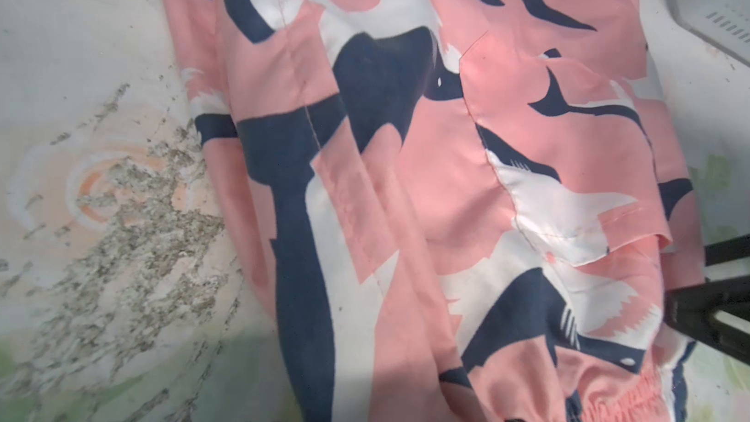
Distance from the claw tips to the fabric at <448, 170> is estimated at 4in.
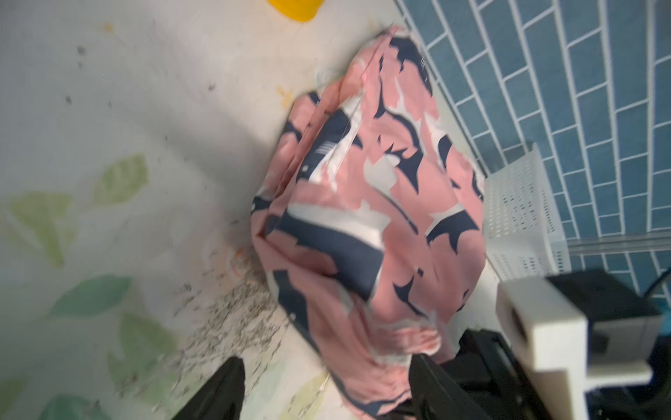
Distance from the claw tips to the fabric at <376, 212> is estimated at 6in.
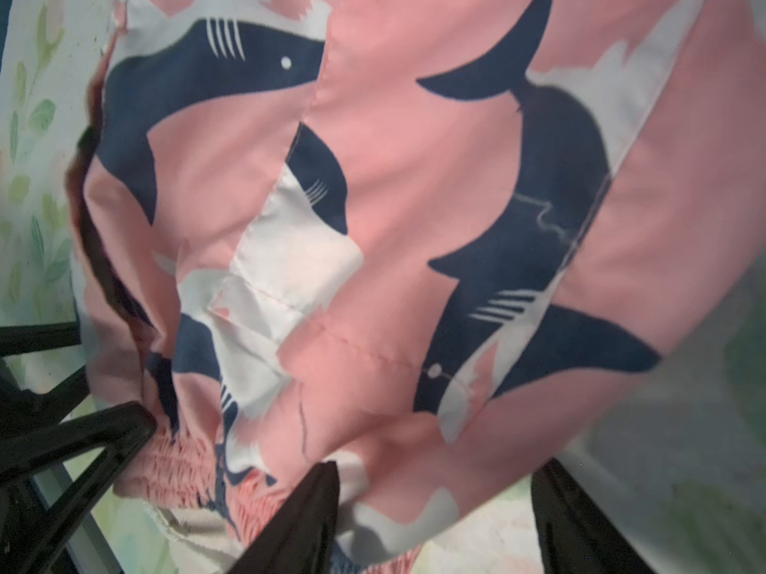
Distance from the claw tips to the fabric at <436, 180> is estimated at 3in.
